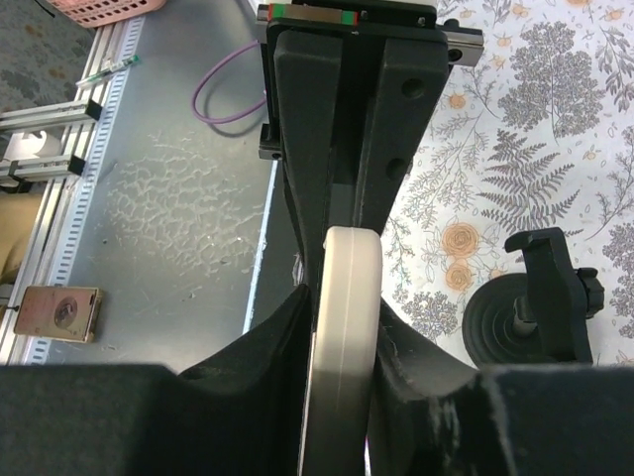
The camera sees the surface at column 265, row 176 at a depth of 0.587 m.
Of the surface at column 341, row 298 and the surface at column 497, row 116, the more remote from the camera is the surface at column 497, row 116.
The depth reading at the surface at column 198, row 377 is 0.072 m.
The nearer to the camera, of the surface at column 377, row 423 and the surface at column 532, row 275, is the surface at column 377, row 423.
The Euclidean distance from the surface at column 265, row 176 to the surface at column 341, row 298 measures 0.516 m.
